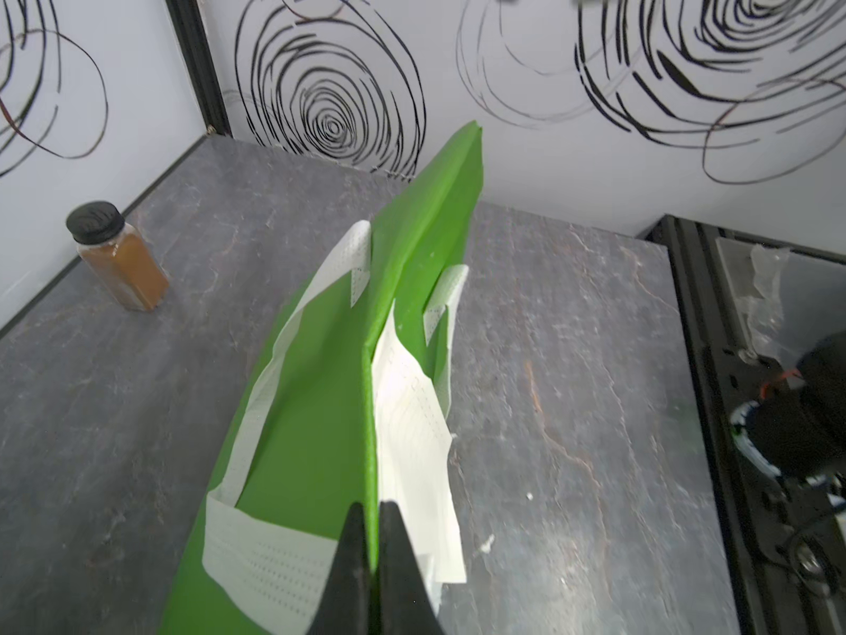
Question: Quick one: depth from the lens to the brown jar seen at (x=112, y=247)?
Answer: About 33.0 centimetres.

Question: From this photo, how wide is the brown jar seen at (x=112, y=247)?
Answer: About 5.3 centimetres.

